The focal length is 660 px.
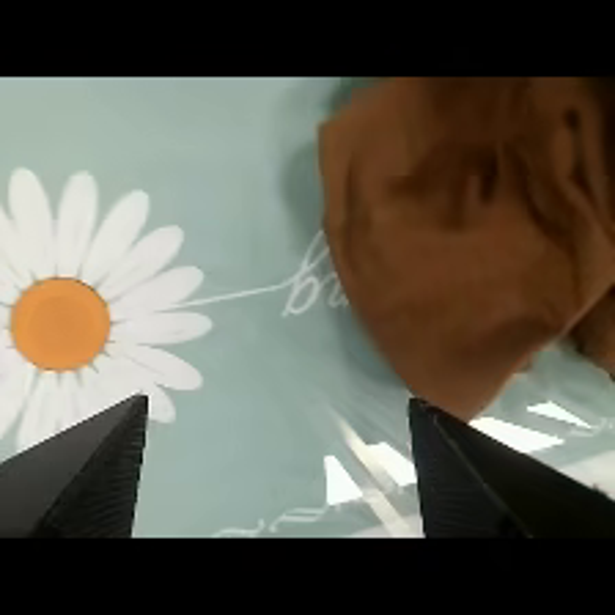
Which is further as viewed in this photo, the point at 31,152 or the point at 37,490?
the point at 31,152

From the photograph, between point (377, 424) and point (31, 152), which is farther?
point (377, 424)

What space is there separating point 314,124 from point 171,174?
0.07 metres

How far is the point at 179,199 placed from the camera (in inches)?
10.58

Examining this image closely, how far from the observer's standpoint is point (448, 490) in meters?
0.10

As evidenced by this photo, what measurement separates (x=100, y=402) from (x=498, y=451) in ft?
0.69

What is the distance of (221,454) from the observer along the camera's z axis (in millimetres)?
298

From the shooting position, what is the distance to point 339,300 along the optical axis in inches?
12.00

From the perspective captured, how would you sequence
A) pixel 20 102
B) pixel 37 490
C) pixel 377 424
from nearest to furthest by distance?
pixel 37 490 → pixel 20 102 → pixel 377 424

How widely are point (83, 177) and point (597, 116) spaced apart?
0.710ft

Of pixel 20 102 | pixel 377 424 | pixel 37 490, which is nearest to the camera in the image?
pixel 37 490

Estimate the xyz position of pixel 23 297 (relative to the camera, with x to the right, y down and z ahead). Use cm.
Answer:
(-10.2, -0.8, 25.4)

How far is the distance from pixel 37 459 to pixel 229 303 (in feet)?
0.65

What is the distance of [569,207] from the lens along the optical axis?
0.953 feet

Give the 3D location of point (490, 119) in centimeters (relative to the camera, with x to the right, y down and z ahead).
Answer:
(9.1, -8.9, 29.5)

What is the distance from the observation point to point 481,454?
9.5cm

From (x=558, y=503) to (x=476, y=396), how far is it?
217 millimetres

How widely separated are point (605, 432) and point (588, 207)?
15.9cm

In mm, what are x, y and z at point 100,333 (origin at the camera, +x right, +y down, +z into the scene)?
(-76, 6, 268)

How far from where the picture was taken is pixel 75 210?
0.836ft

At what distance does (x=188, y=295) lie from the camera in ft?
0.91

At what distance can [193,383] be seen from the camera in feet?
0.94
